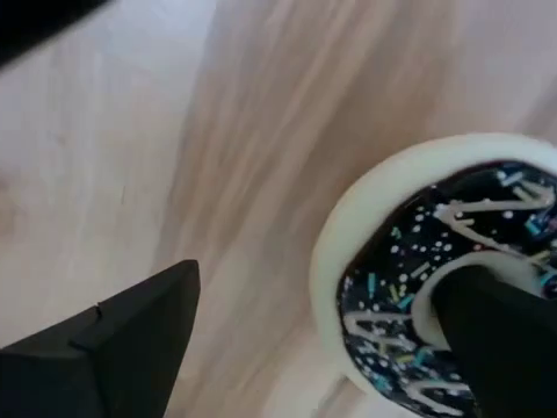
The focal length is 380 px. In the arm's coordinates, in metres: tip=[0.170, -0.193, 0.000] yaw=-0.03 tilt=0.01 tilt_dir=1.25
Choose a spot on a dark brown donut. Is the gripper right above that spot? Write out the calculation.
Dark brown donut: pixel (523, 221)
Going straight down, the gripper lands at: (318, 278)
Offset right in the picture ≈ 0.042 m
Offset up in the picture ≈ 0.025 m
Picture right, in the arm's axes = (cos(yaw), sin(yaw)) = (cos(-0.03), sin(-0.03)) = (1.000, -0.030)
Picture up, in the arm's axes = (-sin(yaw), cos(yaw)) = (0.030, 1.000)
Move = offset right * picture right + offset up * picture up = 0.042 * (1.000, -0.030) + 0.025 * (0.030, 1.000) = (0.043, 0.024) m
Target = tip + move = (0.170, -0.193) + (0.043, 0.024) = (0.213, -0.169) m
Length of the move = sqrt(0.043^2 + 0.024^2) = 0.049 m
Lined up (within 0.02 m)? 0.049 >= 0.02, so no
